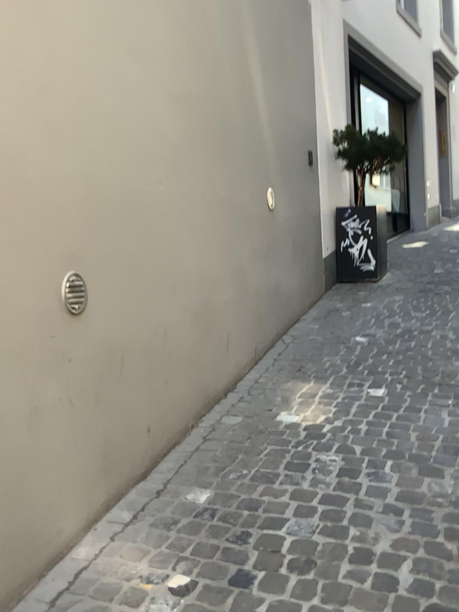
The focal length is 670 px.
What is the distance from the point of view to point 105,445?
2510 millimetres

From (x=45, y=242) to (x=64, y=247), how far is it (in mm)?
109

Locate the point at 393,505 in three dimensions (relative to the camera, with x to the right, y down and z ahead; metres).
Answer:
(0.58, 0.70, 2.39)

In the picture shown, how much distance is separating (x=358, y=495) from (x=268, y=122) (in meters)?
2.99

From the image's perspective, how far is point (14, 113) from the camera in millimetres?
2025

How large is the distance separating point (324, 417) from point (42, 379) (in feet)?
5.09

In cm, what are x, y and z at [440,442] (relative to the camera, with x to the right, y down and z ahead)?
(89, 57, 285)

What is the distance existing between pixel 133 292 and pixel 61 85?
0.88 meters

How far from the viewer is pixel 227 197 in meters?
3.87

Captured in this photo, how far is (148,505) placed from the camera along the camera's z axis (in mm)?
2523

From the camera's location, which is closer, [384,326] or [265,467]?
[265,467]

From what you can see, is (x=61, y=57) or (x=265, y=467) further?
(x=265, y=467)

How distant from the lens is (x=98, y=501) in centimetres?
246

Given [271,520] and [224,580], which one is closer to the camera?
[224,580]

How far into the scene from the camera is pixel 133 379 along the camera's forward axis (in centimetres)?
273

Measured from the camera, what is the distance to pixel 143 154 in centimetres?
285

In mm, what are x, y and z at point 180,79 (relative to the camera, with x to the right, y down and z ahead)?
(-242, -1118, 3243)

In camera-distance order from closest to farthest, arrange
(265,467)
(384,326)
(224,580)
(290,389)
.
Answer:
(224,580) → (265,467) → (290,389) → (384,326)

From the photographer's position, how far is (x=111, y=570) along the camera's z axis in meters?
2.13

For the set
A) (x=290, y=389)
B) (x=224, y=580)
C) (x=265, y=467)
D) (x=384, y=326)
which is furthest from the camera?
(x=384, y=326)

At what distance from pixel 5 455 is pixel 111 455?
2.08ft

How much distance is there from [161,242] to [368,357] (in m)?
1.70

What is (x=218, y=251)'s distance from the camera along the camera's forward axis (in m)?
3.72
